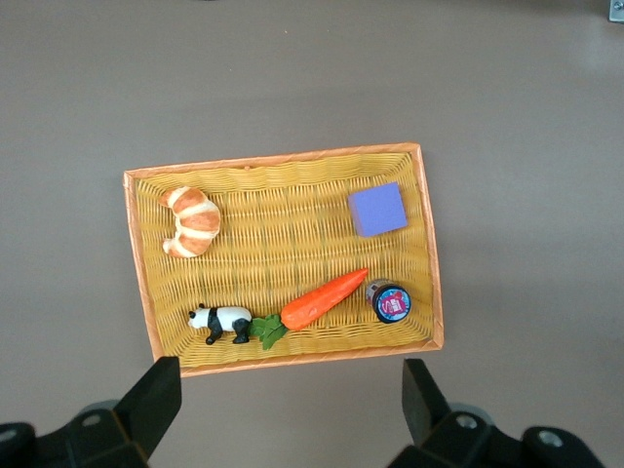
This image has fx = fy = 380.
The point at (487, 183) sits 22.5 inches from the camera.
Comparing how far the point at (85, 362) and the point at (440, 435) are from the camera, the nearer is the point at (440, 435).
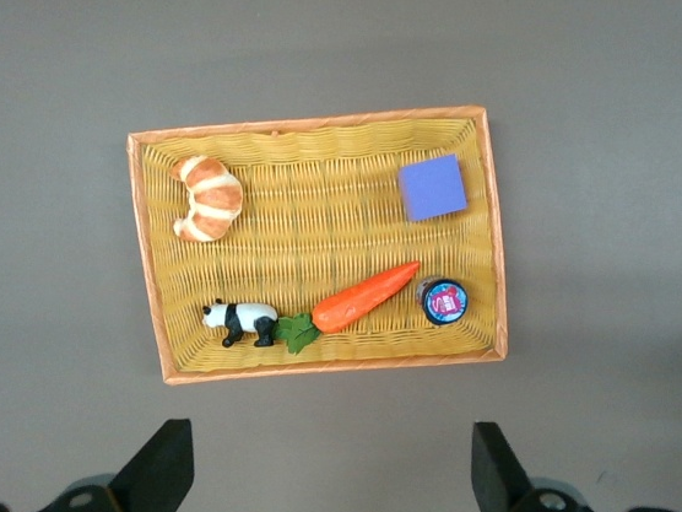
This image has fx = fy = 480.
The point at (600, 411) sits 23.0 inches from the camera.
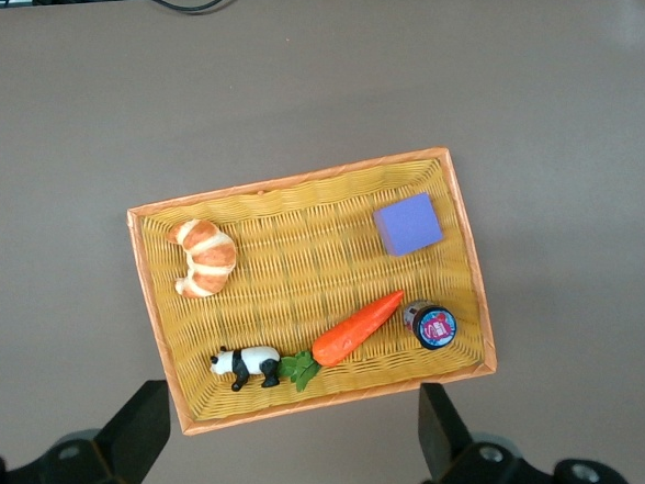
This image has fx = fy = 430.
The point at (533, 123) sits 22.8 inches from the camera.
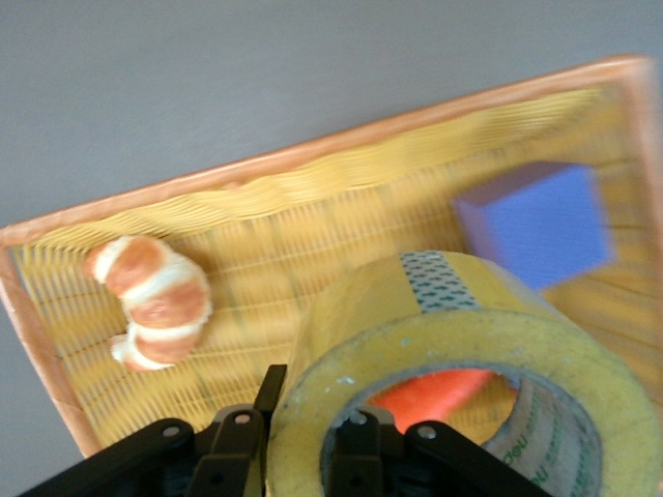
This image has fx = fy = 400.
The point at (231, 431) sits 4.4 inches from the camera.
